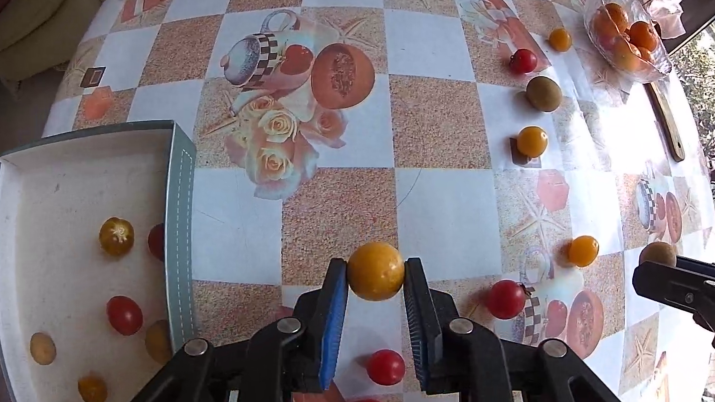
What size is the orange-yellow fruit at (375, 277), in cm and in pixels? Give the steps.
Physical size ≈ 2.3 cm
Opposite edges: (375, 241), (375, 300)
Apparent size = 300 - 241 = 59 px
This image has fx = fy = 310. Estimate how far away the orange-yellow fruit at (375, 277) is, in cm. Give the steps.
Depth = focal length × physical size / apparent size = 310 × 2.3 / 59 = 12.1 cm
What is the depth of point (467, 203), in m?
0.18
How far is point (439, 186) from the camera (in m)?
0.18
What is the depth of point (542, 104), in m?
0.19
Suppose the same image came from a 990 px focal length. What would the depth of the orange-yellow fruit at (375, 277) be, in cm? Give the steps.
Depth = focal length × physical size / apparent size = 990 × 2.3 / 59 = 38.6 cm
